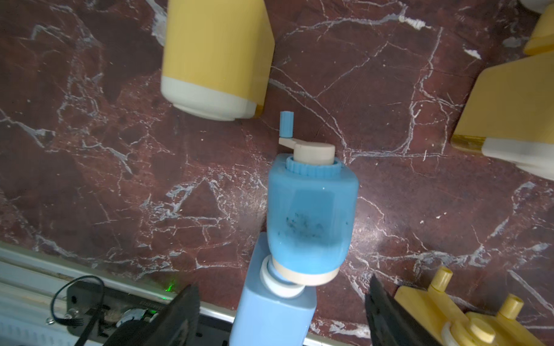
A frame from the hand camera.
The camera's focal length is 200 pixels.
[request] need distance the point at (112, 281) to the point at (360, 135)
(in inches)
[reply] 12.2 in
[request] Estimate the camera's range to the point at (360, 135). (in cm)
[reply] 18.0 cm
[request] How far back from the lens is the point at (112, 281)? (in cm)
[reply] 23.9 cm
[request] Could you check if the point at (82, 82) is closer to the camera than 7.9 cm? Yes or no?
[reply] no
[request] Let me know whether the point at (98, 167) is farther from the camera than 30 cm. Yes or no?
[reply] no
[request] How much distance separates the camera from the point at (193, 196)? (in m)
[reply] 0.208 m
